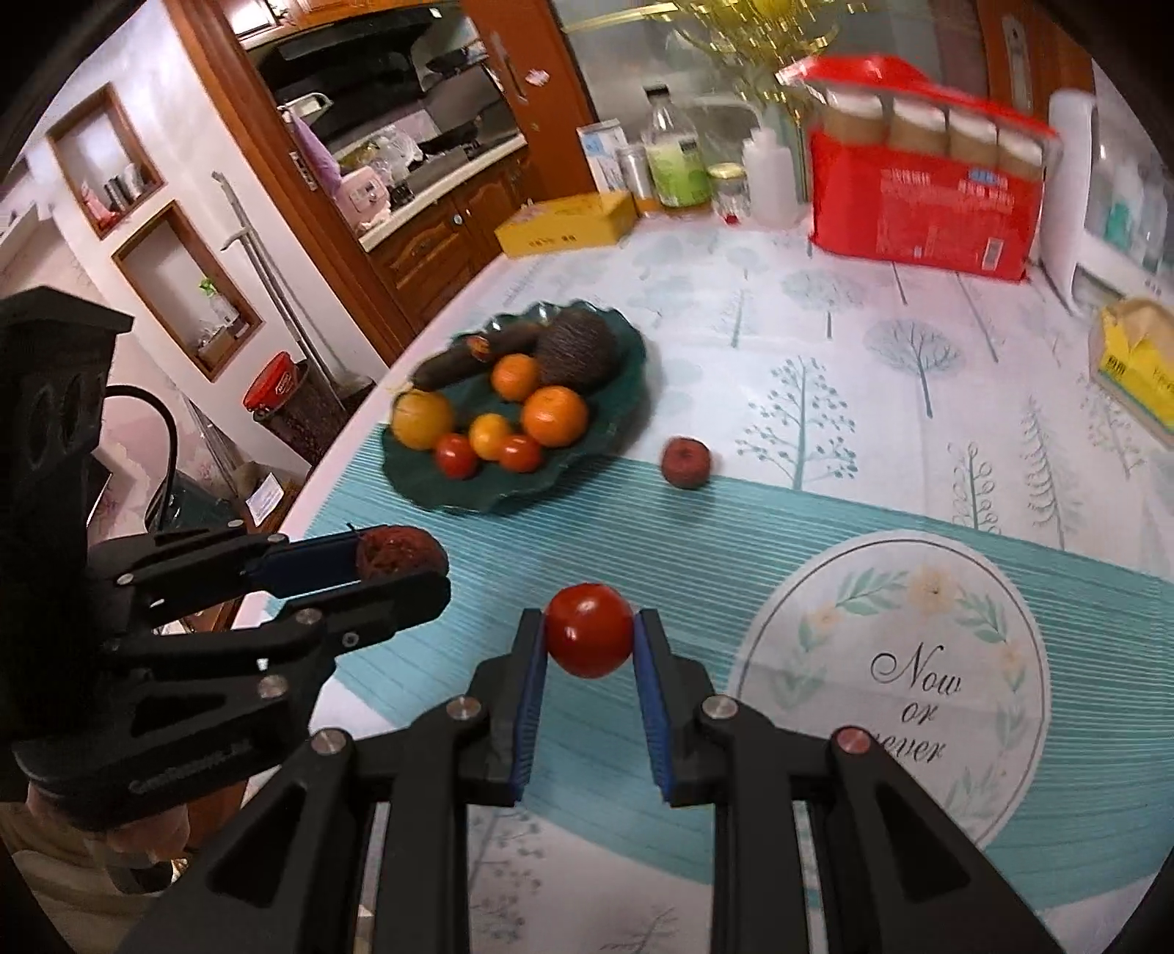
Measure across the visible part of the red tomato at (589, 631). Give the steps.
Actual size: about 2.8 cm
Edges: (589, 583), (589, 679)
Size in the image = 679 - 583 = 96 px
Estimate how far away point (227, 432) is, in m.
1.151
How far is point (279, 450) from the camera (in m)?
1.273
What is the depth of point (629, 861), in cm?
17.0
